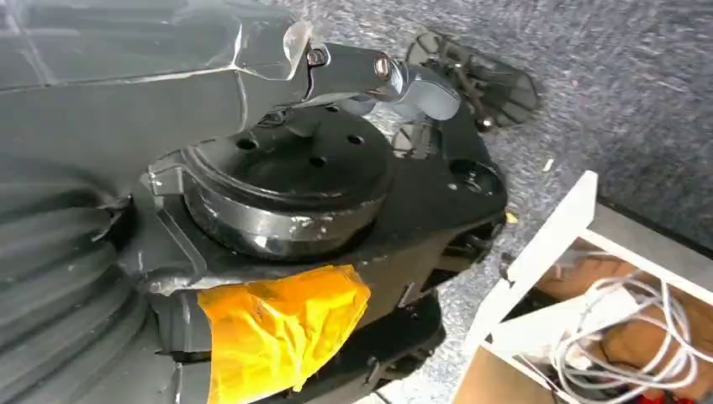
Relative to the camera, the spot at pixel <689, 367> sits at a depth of 21.2 inches.
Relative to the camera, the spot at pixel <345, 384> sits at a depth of 12.5 inches.
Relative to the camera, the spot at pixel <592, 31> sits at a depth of 19.2 inches.
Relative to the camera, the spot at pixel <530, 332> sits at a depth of 24.2 inches.
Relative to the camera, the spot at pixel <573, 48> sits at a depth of 19.9 inches.
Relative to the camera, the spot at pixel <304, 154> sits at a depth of 6.7 inches.
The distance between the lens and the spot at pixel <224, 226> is 6.4 inches.
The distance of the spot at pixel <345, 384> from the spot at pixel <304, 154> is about 9.3 inches.
